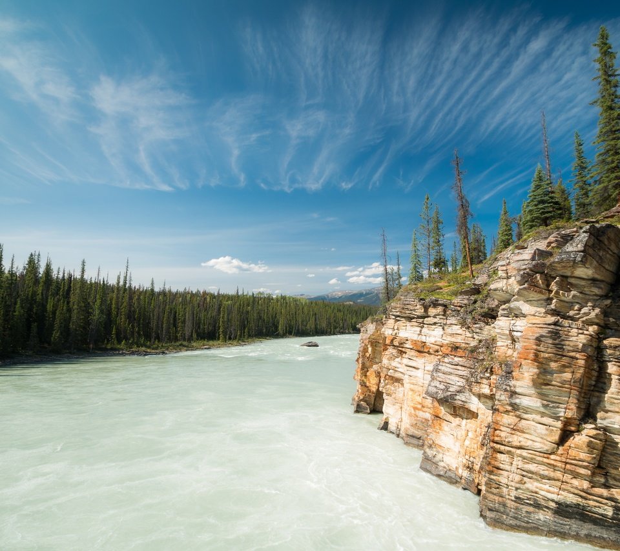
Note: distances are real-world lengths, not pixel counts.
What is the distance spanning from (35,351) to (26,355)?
2.93 m

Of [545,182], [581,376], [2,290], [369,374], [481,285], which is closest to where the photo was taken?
[581,376]

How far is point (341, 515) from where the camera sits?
36.0 ft

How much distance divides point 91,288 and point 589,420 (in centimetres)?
9589

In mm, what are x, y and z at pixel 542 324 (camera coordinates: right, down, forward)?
(7302, 1554, 9664)

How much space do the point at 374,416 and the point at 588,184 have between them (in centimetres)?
3396

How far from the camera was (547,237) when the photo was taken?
11891mm

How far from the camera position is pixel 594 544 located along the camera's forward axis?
8.48 metres

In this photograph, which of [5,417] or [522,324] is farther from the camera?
[5,417]

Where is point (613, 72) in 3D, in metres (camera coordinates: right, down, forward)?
(23.85, -15.98, 24.17)

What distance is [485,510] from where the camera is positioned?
10.1 m

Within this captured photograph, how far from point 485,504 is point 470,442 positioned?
233cm

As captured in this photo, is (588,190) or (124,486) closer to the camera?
(124,486)

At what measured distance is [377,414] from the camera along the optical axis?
856 inches

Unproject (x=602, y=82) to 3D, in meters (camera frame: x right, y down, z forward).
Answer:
(23.24, -15.38, 24.44)

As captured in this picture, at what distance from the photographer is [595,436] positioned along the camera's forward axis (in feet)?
28.0

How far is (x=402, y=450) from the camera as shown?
15.9 m

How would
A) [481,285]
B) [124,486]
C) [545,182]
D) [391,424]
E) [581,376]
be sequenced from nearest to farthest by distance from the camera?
[581,376], [124,486], [481,285], [391,424], [545,182]

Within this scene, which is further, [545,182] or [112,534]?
[545,182]

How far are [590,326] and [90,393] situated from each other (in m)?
36.3

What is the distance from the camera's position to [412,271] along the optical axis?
204 feet

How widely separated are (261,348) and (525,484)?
70.7 meters

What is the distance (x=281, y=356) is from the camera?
195 feet
